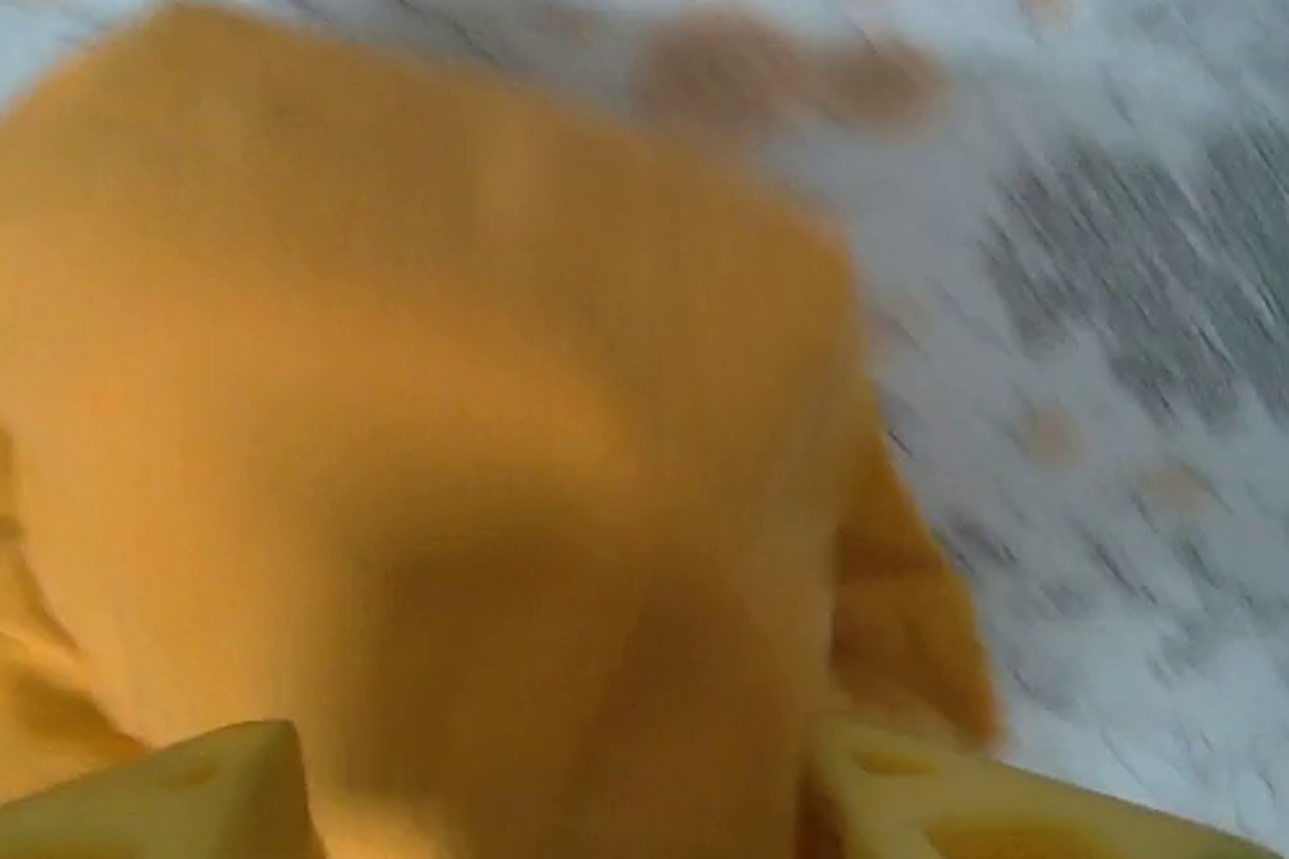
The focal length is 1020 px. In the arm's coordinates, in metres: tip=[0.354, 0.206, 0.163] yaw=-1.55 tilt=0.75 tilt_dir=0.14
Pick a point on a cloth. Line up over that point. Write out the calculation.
Cloth: at (384, 402)
Going straight down, the gripper lands at: (598, 726)
Gap right in the image: about -0.021 m
Gap up in the image: about 0.042 m
Image right, in the arm's axes = (cos(yaw), sin(yaw)) = (cos(-1.55), sin(-1.55)) = (0.021, -1.000)
Image up, in the arm's axes = (-sin(yaw), cos(yaw)) = (1.000, 0.021)
Move = gap right * image right + gap up * image up = -0.021 * (0.021, -1.000) + 0.042 * (1.000, 0.021) = (0.042, 0.022) m
Target = tip + move = (0.354, 0.206) + (0.042, 0.022) = (0.396, 0.228) m
Length of the move = sqrt(0.042^2 + 0.022^2) = 0.047 m
Lined up to begin with (within 0.02 m)? 0.047 >= 0.02, so no
